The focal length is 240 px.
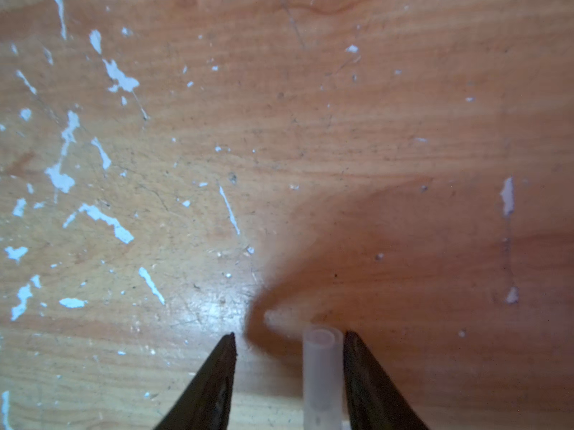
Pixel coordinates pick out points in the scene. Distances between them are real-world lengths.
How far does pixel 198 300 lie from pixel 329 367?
6.2 centimetres

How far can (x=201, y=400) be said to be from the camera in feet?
0.211

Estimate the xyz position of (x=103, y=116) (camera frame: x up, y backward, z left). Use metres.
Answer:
(0.042, -0.111, 0.085)

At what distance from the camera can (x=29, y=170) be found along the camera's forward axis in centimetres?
12.2

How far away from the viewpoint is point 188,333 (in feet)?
0.369

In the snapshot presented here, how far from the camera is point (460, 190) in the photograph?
8.6 cm

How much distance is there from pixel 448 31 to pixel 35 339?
0.754 ft

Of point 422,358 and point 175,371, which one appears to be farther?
point 175,371

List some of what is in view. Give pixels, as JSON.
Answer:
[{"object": "clear pen cap", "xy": [322, 368]}]

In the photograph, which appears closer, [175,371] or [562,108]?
[562,108]

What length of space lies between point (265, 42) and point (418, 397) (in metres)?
0.144

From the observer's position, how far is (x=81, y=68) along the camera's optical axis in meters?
0.111

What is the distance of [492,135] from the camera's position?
0.082 m

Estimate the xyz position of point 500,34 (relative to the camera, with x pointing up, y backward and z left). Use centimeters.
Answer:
(5.8, -7.9, -7.3)

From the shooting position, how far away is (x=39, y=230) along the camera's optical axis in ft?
0.407

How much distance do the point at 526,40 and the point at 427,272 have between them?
0.266ft

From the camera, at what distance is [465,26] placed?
0.081m
